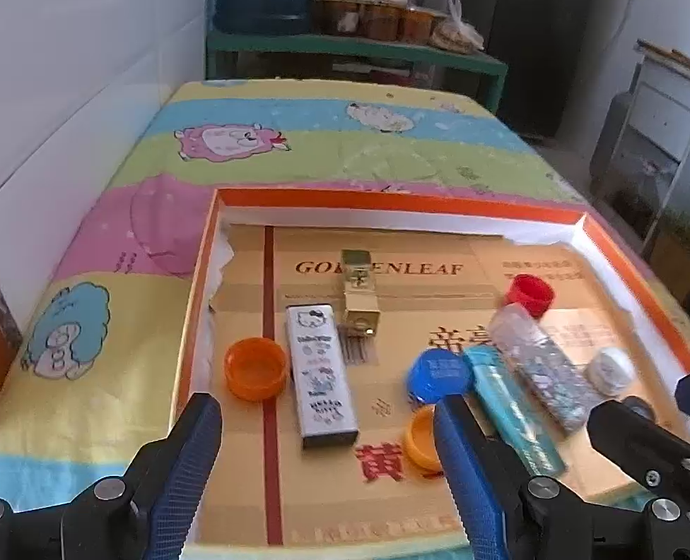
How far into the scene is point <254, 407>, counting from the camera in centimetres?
The camera depth at point <254, 407> is 19.3cm.
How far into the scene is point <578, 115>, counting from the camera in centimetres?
The camera depth at point <578, 115> is 209.3cm.
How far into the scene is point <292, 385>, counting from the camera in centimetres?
The camera depth at point <292, 385> is 20.5cm.
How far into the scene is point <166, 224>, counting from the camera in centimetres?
The camera depth at point <166, 224> is 29.7cm.
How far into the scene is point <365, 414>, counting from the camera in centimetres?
The camera depth at point <365, 414> is 19.8cm.
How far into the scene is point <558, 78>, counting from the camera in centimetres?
The camera depth at point <558, 78> is 198.2cm.
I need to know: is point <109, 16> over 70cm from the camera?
No
